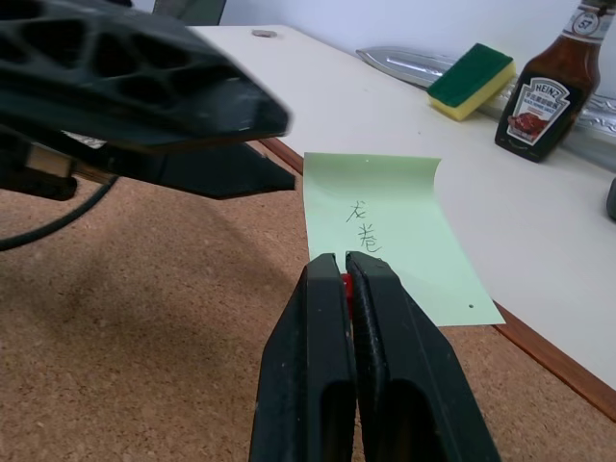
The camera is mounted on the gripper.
[request] Estimate depth: pixel (283, 219). (Unit: inches)
[reply] about 10.8 inches
[request] How much distance separates the camera from pixel (263, 369)? (Unit: inches)
[reply] about 2.5 inches
[request] Which of pixel (117, 372) and pixel (574, 340) is the camera farther from?
[reply] pixel (574, 340)
[request] depth of pixel (499, 409)
(Unit: inches)
[reply] about 7.1 inches
[request] Pixel (32, 340) from pixel (151, 321), distance? (Unit: inches)
[reply] about 2.0 inches
[request] depth from camera for pixel (32, 340)
(Unit: inches)
[reply] about 6.8 inches
